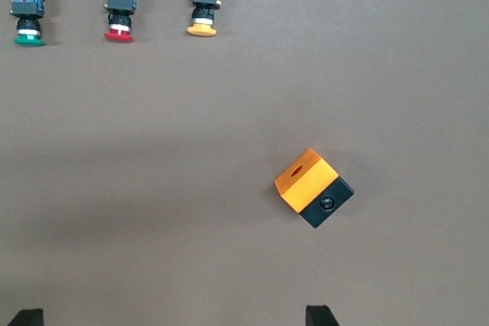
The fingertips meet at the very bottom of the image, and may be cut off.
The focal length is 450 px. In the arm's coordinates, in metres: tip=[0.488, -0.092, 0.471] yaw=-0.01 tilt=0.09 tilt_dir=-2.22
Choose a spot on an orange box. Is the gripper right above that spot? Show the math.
Orange box: pixel (311, 188)
Going straight down, the gripper lands at: (210, 133)
Error right in the image ~ 0.131 m
Error up in the image ~ -0.063 m
Image right, in the arm's axes = (cos(yaw), sin(yaw)) = (cos(-0.01), sin(-0.01)) = (1.000, -0.010)
Image up, in the arm's axes = (-sin(yaw), cos(yaw)) = (0.010, 1.000)
Move = error right * image right + error up * image up = 0.131 * (1.000, -0.010) + (-0.063) * (0.010, 1.000) = (0.130, -0.064) m
Target = tip + move = (0.488, -0.092) + (0.130, -0.064) = (0.618, -0.156) m
Distance to move = sqrt(0.130**2 + (-0.064)**2) = 0.145 m
Lined up (within 0.02 m)? 0.145 >= 0.02, so no
